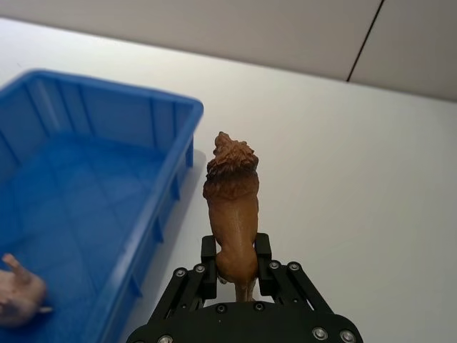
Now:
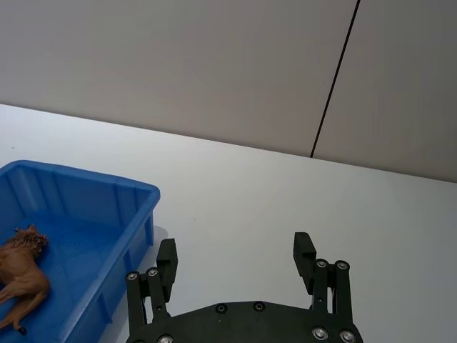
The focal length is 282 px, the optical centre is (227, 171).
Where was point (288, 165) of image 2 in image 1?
[324, 89]
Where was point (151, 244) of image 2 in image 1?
[191, 166]
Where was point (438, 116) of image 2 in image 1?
out of view
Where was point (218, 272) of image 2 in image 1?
[264, 195]
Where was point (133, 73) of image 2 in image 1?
out of view
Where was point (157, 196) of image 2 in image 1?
[200, 112]
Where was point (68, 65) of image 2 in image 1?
out of view
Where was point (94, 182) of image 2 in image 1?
[126, 95]
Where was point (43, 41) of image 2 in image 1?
out of view
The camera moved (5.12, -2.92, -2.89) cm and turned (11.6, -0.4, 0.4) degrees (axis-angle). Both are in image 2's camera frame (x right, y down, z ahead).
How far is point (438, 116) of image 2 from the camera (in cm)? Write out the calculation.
Match in image 1: out of view, so can't triangulate
Depth by eye ≈ 43.9 cm
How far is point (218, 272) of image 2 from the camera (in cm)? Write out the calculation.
Match in image 1: (264, 195)
Lens distortion: small
Without the rotation = (264, 195) rotated by (-11.6, 0.4, -0.4) degrees = (268, 254)
Disparity in x = 268 - 218 = 50 px
Pixels from centre = 268 - 227 = 41 px
Depth = (focal length * move right - pixels from centre * move ahead) / disparity = (282 * 5.12 - 41 * (-2.89)) / 50 = (1443.84 - (-118.49)) / 50 = 1562.33 / 50 = 31.2 cm
